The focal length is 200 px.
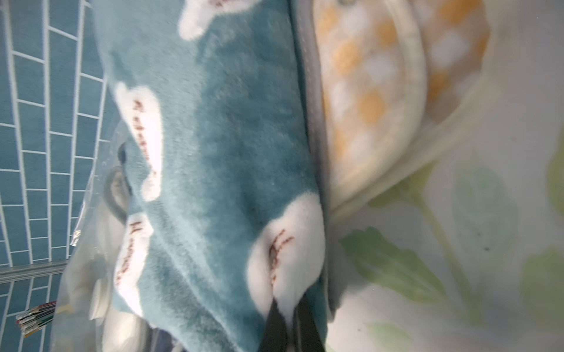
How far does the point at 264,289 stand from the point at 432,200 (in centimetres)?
8.7

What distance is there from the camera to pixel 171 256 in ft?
0.40

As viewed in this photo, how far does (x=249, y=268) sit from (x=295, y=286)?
0.85 inches

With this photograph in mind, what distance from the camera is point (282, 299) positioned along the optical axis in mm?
77

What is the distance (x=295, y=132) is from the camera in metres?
0.10

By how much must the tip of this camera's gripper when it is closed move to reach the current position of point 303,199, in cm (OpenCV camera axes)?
(0.8, -4.2, -0.5)

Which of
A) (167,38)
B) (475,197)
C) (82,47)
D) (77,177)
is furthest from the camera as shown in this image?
(77,177)

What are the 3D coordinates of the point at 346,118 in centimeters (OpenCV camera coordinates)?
(3.3, -3.0, 10.3)

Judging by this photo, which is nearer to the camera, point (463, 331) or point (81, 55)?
point (463, 331)

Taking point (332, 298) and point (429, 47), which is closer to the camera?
point (429, 47)

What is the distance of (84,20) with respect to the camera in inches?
13.87

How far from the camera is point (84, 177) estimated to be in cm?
56.2

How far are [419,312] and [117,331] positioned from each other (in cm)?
26.9

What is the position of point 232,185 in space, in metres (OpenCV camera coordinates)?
(-0.024, 0.002, 0.091)

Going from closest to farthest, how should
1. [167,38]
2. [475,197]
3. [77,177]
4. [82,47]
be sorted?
[475,197], [167,38], [82,47], [77,177]

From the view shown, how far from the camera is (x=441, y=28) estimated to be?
9.0 centimetres

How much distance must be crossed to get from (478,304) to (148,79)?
7.59 inches

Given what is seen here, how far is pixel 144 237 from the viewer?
146 mm

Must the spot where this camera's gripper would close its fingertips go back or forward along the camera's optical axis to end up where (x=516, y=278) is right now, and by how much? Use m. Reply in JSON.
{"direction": "back", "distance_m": 0.019}

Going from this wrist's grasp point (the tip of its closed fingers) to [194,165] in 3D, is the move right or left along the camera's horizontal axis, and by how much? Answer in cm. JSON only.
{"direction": "left", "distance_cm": 4.4}

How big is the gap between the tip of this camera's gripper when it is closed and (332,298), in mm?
46

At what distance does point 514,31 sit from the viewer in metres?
0.08

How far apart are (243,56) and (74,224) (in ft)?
2.91

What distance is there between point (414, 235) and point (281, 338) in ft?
0.25

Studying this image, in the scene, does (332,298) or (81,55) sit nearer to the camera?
(332,298)

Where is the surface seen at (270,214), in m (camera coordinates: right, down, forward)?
(-0.006, 0.014, 0.090)

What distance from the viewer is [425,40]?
9.3 centimetres
